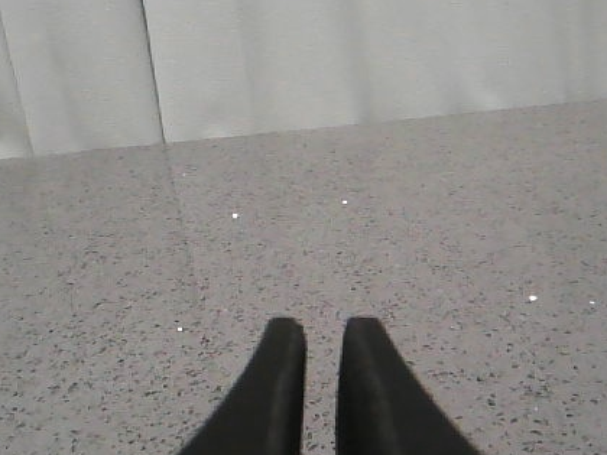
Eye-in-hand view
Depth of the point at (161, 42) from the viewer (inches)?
Depth: 23.2 inches.
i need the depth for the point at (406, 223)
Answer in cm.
About 42.1 centimeters.
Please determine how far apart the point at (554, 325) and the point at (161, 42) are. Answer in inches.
Just about 16.2 inches.
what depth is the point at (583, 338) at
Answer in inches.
I'd say 11.7 inches.
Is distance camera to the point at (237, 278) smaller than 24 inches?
Yes.
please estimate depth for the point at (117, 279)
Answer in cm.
Its depth is about 40.0 centimeters.
